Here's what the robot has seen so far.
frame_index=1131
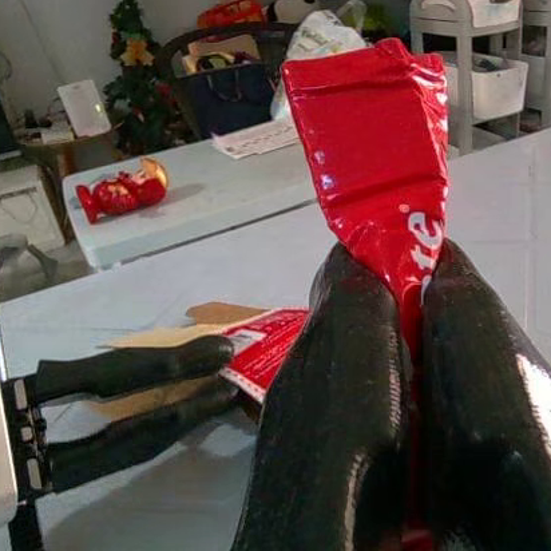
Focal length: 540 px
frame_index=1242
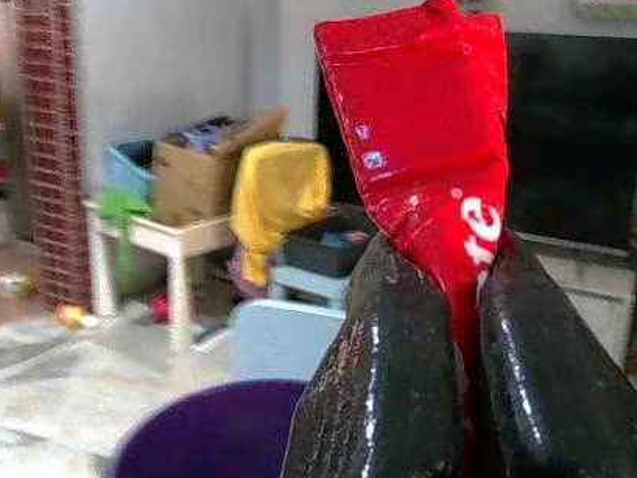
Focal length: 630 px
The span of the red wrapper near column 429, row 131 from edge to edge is 0.9 inches.
